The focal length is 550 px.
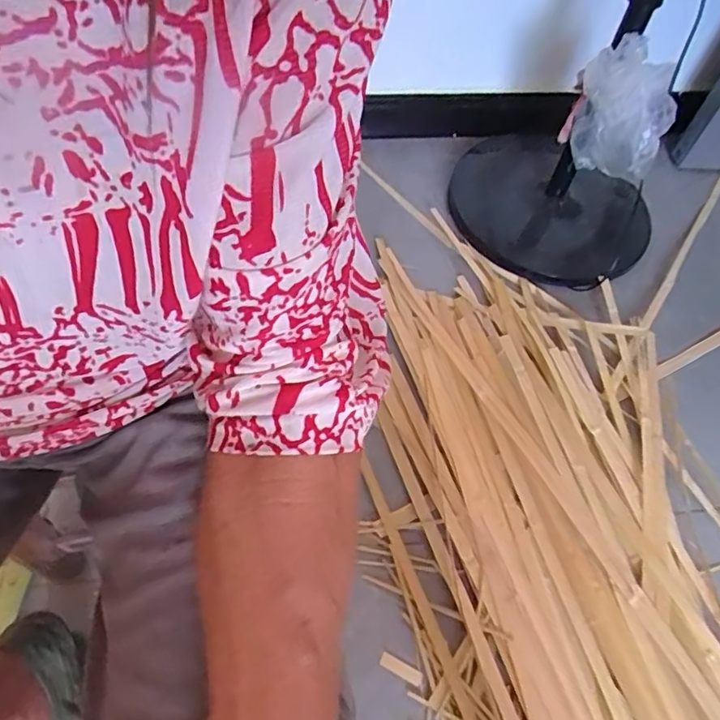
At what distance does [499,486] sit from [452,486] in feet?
0.224

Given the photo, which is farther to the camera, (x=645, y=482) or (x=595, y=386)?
(x=595, y=386)

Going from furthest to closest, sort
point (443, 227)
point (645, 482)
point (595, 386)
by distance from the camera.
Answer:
point (443, 227) → point (595, 386) → point (645, 482)

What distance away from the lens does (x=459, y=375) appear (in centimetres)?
84.1

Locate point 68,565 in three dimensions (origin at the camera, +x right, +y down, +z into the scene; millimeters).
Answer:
(-354, 250, 673)

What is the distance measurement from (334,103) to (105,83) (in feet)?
0.246

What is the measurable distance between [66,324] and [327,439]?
5.22 inches

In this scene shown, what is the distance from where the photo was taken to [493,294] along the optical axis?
3.075ft

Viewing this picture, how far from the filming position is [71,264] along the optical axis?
23.4 centimetres

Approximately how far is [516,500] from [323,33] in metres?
0.685

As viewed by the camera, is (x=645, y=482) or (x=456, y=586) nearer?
(x=456, y=586)

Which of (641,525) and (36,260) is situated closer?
(36,260)

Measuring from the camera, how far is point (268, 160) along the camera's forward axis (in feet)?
0.627

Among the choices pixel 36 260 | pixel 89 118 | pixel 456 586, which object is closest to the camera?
pixel 89 118

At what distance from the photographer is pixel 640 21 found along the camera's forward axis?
828mm

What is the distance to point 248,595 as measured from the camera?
8.99 inches

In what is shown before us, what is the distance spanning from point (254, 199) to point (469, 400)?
665 millimetres

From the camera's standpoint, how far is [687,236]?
1.074 m

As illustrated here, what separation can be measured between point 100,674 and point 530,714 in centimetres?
51.6

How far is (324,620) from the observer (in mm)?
228

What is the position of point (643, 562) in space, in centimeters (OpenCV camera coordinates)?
(35.5, 25.3, 69.4)

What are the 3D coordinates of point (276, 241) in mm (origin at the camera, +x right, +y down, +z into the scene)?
(-32, -45, 211)

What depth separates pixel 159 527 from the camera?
28.8 centimetres
